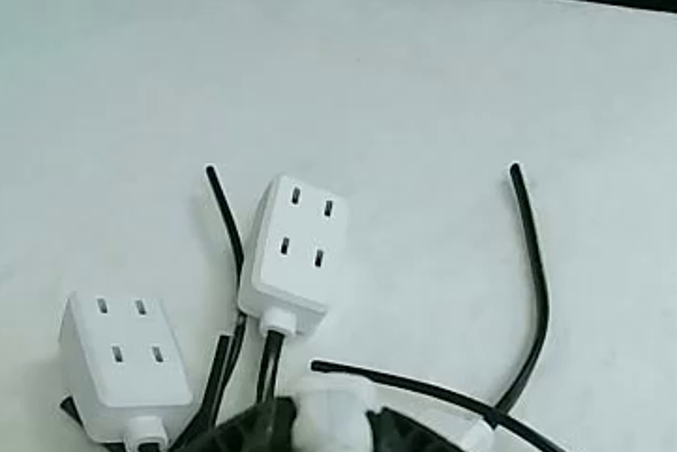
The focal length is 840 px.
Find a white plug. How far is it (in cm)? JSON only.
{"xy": [124, 368], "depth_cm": 23.5}
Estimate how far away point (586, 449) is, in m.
0.242
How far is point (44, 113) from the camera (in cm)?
36.4
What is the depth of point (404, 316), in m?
0.279
